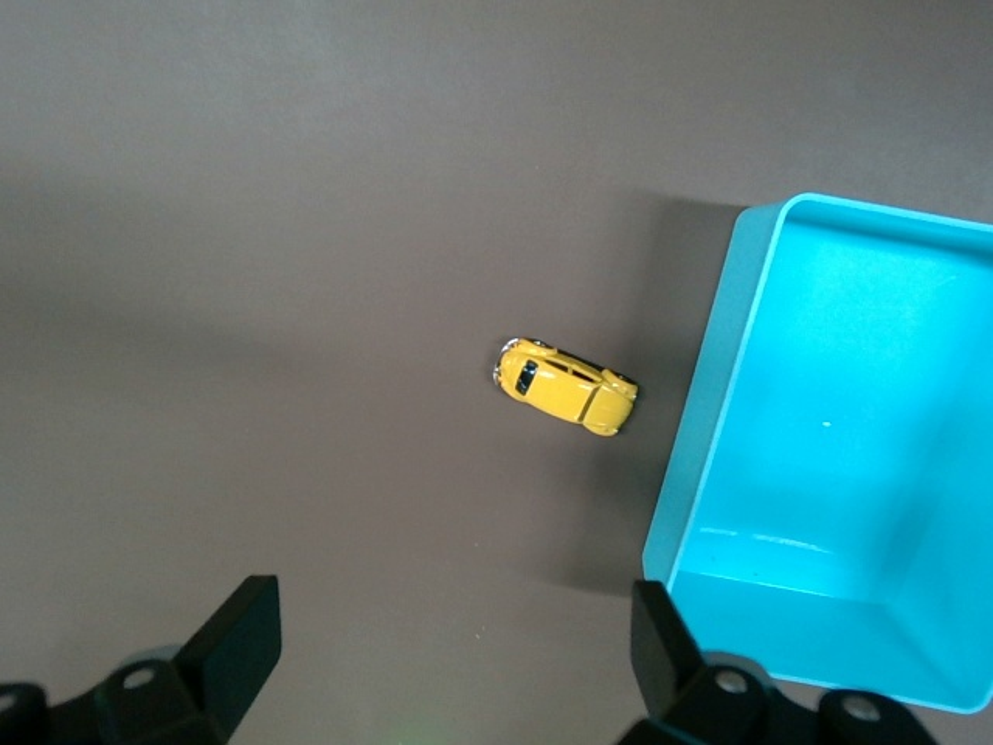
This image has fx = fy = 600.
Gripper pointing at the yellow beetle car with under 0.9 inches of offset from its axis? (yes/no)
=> no
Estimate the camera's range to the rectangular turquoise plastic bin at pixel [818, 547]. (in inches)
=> 19.4 inches
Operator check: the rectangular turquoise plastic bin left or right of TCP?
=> right
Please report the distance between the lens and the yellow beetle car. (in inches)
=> 17.4 inches
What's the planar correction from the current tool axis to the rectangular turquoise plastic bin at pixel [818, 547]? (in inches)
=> right by 10.9 inches, then down by 4.7 inches
